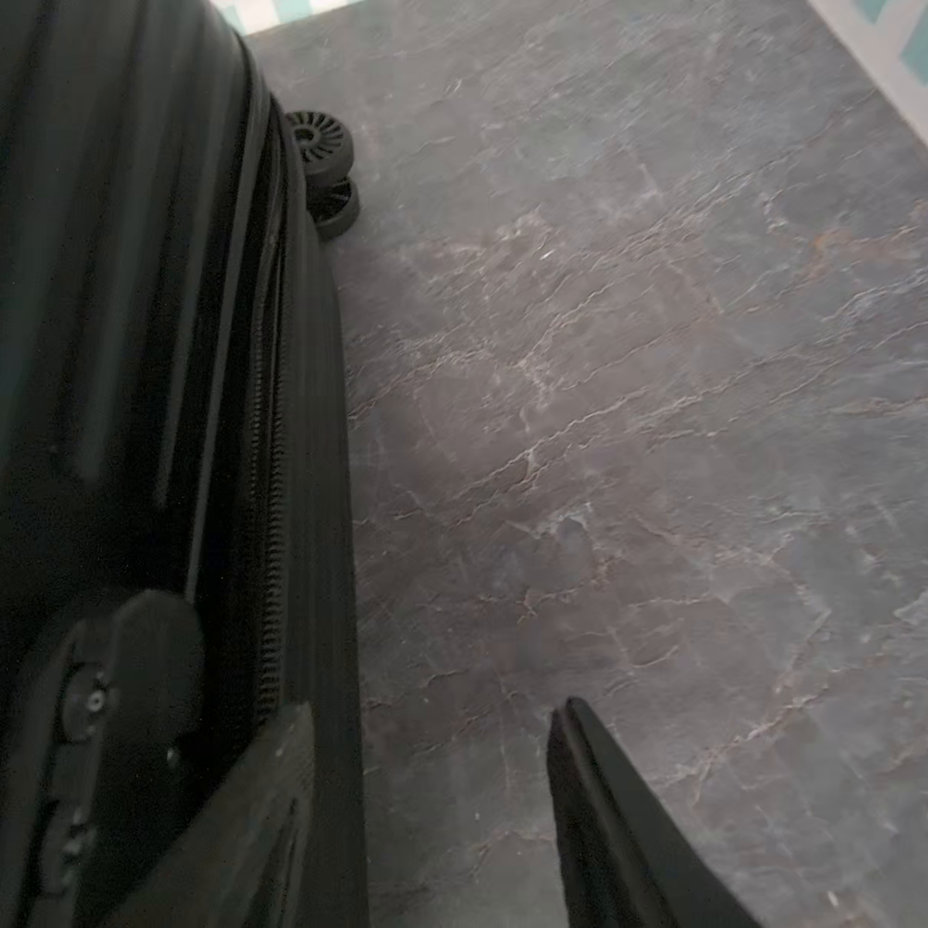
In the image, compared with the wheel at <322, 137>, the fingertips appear lower.
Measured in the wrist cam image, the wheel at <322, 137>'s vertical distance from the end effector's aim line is 0.106 m up.
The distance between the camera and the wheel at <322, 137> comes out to 0.320 m.
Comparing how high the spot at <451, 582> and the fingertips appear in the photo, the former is higher.
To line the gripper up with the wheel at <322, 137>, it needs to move 0.071 m left.
